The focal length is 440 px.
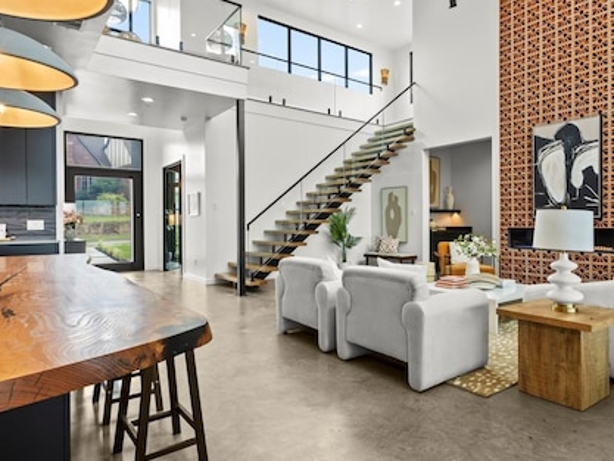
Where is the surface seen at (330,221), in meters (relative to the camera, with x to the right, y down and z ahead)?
(0.51, -0.19, 8.99)

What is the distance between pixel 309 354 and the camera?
13.0ft

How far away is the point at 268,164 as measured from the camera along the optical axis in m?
8.82

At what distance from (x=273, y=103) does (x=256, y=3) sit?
271cm

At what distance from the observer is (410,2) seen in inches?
381

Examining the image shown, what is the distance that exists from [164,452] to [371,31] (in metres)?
11.2

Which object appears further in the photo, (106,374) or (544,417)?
(544,417)

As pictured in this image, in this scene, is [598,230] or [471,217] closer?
[598,230]

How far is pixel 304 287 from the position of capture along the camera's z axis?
4.33 metres

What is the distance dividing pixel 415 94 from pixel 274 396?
730 centimetres

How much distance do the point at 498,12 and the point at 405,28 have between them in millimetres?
4064

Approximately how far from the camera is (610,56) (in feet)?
19.0

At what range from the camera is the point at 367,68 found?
11.8 m

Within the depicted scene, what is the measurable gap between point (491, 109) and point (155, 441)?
23.4ft

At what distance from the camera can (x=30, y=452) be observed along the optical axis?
1.82 metres

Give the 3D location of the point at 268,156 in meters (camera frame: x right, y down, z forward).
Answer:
(-0.73, -1.48, 8.82)

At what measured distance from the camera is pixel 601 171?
590 cm

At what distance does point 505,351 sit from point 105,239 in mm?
8908

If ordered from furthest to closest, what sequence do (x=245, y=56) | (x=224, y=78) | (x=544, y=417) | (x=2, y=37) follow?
(x=245, y=56), (x=224, y=78), (x=544, y=417), (x=2, y=37)

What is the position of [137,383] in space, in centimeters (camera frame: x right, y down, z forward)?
(-126, 115, 343)

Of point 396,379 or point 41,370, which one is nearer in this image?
point 41,370

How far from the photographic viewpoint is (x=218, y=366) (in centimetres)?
368

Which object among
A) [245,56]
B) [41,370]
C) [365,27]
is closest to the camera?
[41,370]
